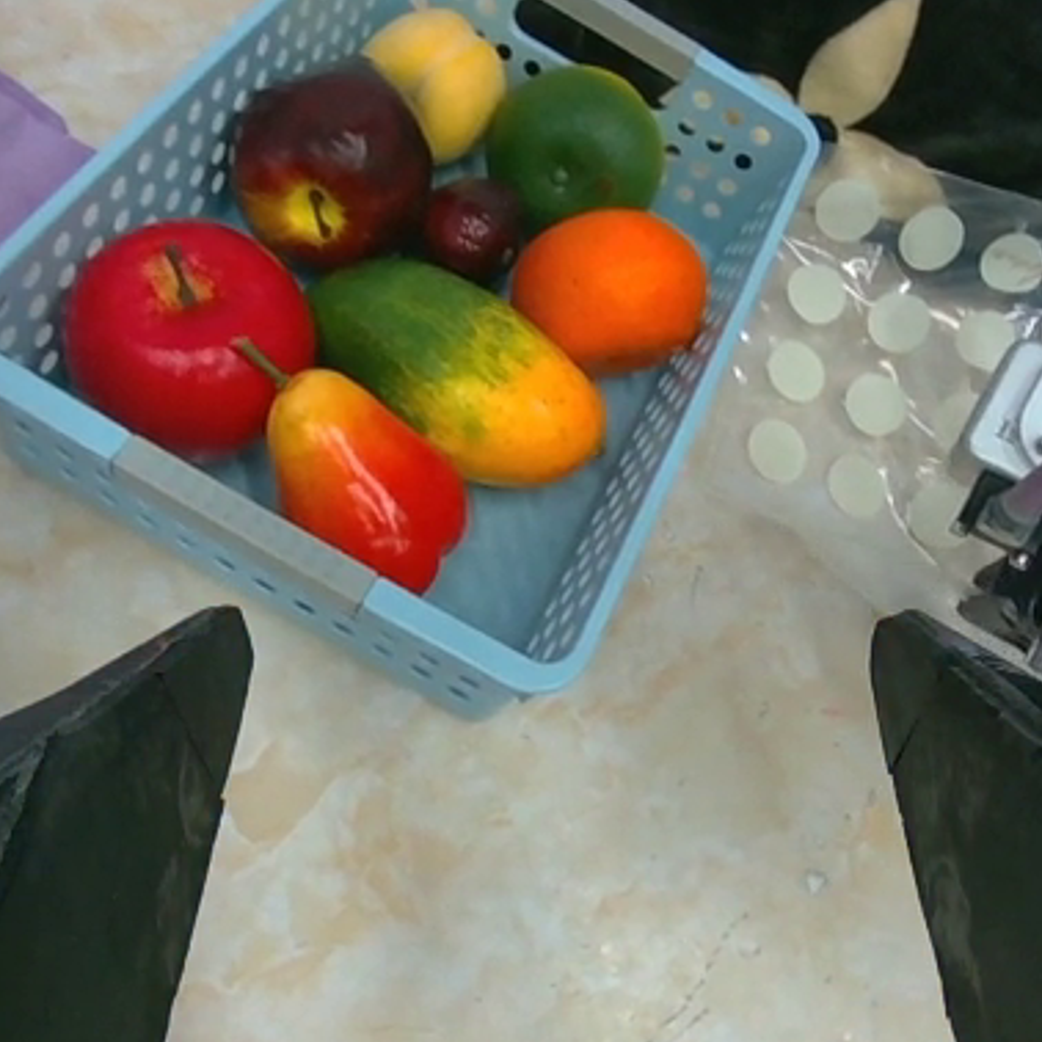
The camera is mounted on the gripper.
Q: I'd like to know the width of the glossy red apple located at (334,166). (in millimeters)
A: 73 millimeters
